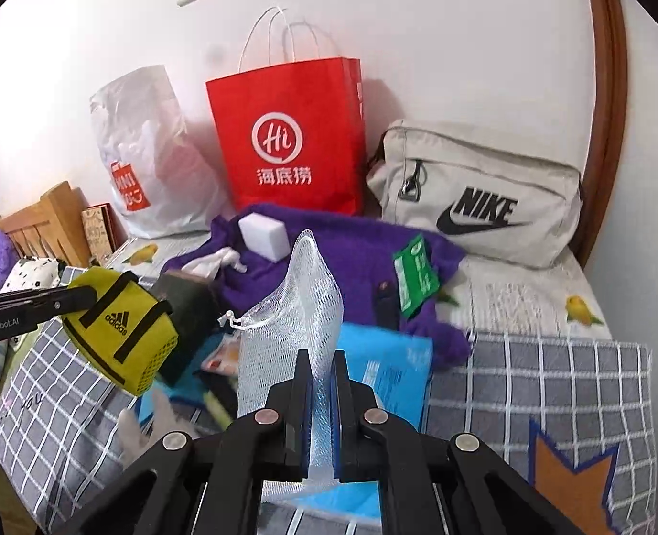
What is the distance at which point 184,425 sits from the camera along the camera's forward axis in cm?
23.2

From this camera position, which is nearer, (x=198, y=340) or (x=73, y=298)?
(x=73, y=298)

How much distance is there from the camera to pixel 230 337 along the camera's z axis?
316mm

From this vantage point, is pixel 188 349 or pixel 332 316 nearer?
pixel 332 316

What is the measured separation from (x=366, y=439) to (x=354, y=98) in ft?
1.466

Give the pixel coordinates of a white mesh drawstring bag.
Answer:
(296, 312)

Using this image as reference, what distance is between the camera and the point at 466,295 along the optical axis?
1.140ft

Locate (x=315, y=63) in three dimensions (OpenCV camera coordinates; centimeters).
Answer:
(-1.6, -28.4, 33.7)

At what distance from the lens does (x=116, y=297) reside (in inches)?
7.63

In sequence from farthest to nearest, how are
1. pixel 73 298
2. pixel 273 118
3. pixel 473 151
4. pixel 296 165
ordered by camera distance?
pixel 296 165 → pixel 273 118 → pixel 473 151 → pixel 73 298

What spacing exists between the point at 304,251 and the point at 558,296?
390 mm

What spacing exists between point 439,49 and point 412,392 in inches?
20.56

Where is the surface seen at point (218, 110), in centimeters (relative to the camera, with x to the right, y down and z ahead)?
(-17.9, -26.1, 41.1)

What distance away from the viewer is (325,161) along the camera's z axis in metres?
0.427

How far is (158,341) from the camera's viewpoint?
0.602ft

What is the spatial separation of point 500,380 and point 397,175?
1.047ft

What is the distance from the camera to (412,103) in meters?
0.456

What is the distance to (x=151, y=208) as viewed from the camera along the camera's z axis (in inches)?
17.79
